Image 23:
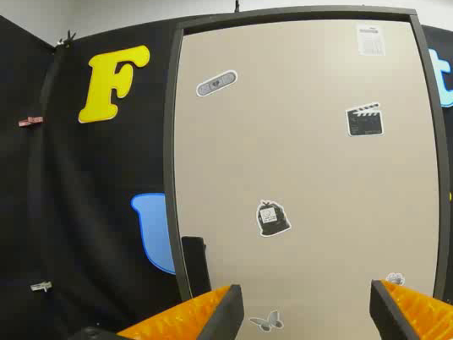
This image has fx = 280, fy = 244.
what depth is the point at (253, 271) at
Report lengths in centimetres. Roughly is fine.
around 35 cm
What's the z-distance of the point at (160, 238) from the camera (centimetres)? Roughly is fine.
around 83 cm
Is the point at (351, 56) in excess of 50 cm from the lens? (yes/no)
no
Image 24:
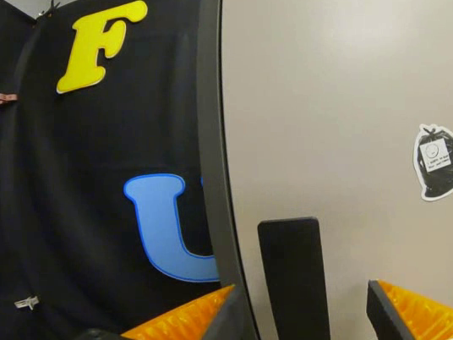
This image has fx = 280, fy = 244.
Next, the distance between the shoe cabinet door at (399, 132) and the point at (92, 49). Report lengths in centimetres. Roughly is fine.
around 88 cm
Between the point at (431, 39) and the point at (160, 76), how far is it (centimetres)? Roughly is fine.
around 65 cm
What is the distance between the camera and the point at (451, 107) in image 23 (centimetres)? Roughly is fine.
around 77 cm
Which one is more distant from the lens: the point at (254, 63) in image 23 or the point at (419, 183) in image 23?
the point at (254, 63) in image 23
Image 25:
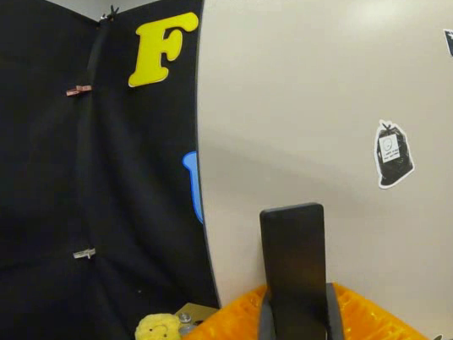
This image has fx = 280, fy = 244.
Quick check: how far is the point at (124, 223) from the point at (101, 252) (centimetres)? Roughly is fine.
around 17 cm
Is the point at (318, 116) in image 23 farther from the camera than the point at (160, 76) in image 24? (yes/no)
no
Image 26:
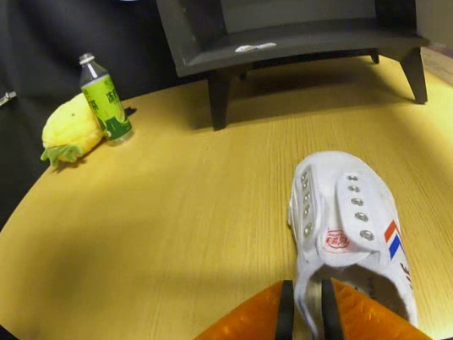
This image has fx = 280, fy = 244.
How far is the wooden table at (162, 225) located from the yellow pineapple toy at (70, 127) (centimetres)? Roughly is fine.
around 38 cm
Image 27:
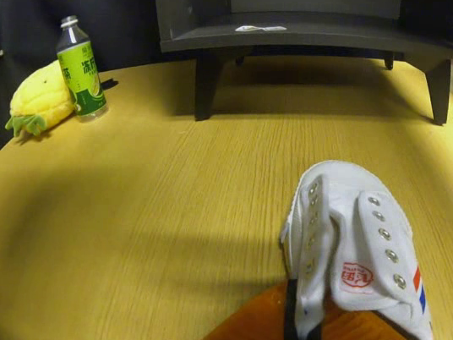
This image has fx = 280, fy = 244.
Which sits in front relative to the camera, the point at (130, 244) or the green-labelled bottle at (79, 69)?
the point at (130, 244)
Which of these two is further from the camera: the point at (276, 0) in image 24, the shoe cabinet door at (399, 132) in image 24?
the point at (276, 0) in image 24
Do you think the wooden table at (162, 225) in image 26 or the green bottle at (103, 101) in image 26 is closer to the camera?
the wooden table
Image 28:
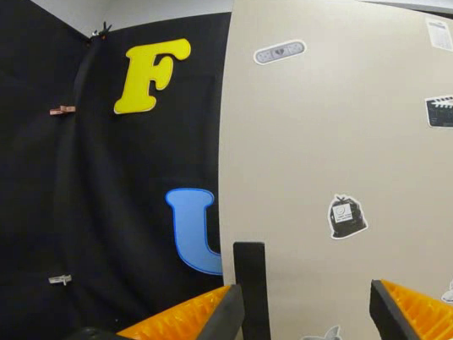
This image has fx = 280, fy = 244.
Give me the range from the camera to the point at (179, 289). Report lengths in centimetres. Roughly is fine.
around 84 cm
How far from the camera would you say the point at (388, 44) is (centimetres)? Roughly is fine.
around 26 cm
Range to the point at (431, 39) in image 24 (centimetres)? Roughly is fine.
around 14 cm
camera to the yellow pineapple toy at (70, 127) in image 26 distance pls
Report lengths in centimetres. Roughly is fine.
around 52 cm
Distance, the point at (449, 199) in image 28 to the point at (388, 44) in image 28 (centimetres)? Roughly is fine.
around 23 cm
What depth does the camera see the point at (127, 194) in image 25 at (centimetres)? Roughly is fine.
around 94 cm
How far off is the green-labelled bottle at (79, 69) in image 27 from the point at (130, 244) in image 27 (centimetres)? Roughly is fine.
around 34 cm
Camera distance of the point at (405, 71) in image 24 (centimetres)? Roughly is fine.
around 15 cm
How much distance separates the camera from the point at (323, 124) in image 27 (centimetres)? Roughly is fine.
around 33 cm
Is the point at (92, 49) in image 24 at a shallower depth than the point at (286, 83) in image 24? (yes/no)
no
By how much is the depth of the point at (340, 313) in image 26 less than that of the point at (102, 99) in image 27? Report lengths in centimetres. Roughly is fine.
34 cm
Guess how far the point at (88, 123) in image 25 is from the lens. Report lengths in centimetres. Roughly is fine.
around 98 cm
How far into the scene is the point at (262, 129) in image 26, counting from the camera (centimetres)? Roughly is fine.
around 41 cm
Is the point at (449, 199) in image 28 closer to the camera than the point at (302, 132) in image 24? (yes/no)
no
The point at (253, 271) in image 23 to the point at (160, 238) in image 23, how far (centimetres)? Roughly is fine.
around 54 cm
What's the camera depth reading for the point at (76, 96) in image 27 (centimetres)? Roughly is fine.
around 41 cm
